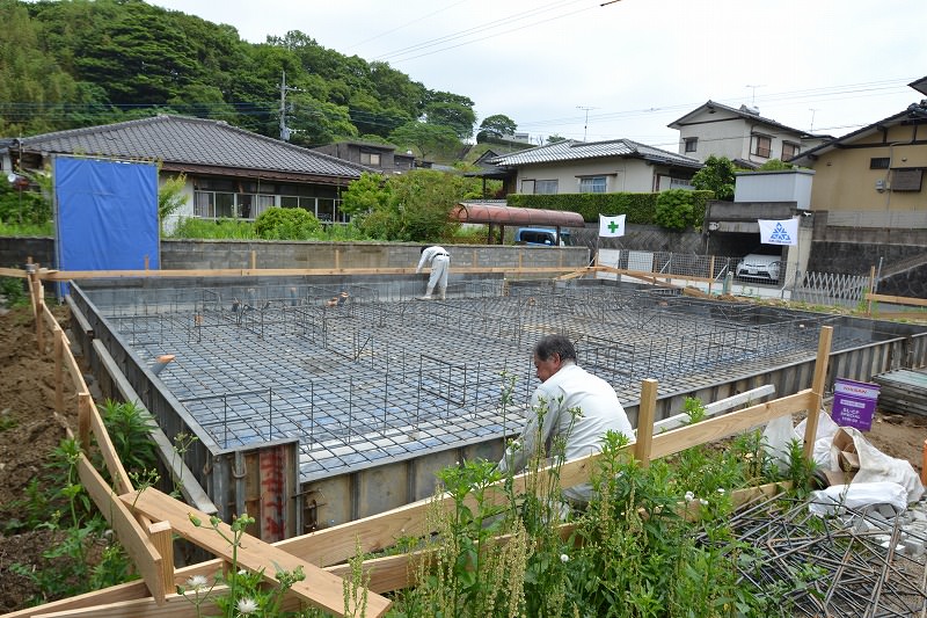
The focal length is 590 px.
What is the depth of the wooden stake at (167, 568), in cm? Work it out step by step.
Edges: (156, 522), (164, 599)
Actual span: about 23.0 cm
Span in the image = sqrt((164 - 156)^2 + (599 - 522)^2) = 77 px
Depth = focal length * actual span / span in the image = 590 * 23.0 / 77 = 176.2 cm
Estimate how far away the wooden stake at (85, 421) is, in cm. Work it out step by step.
Edges: (83, 392), (84, 451)
Actual span: about 30.2 cm
Span in the image = sqrt((84 - 83)^2 + (451 - 392)^2) = 59 px
Depth = focal length * actual span / span in the image = 590 * 30.2 / 59 = 302.0 cm
